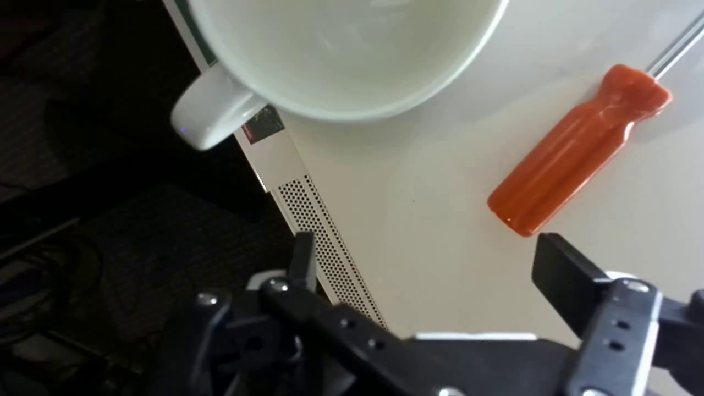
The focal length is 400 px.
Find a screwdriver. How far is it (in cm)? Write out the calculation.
Position in the image: (566, 160)
Edge pixels: (587, 101), (626, 141)
Span in the image = √((626 - 587)² + (141 - 101)²) = 56 px
Actual span ≈ 2.4 cm
Distance = focal length × actual span / span in the image = 400 × 2.4 / 56 = 17.1 cm
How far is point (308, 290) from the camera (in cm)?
11.3
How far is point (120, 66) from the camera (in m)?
1.047
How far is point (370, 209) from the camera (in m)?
0.238
